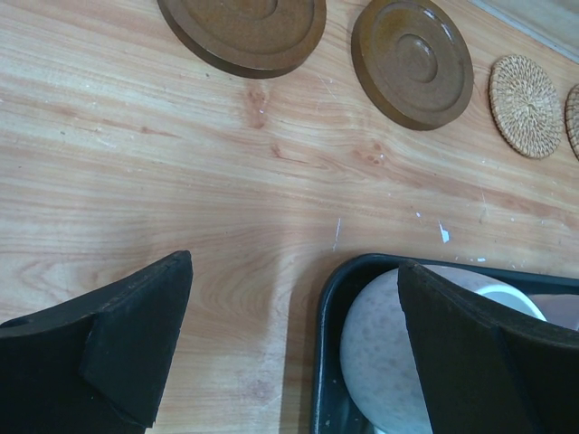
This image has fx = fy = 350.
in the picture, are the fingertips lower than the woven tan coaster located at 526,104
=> Yes.
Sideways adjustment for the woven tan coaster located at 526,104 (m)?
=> It's 0.207 metres right.
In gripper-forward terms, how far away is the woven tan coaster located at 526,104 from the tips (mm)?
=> Roughly 209 millimetres ahead of the tips.
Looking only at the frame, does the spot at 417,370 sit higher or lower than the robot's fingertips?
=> In the frame, the spot at 417,370 appears lower than the robot's fingertips.
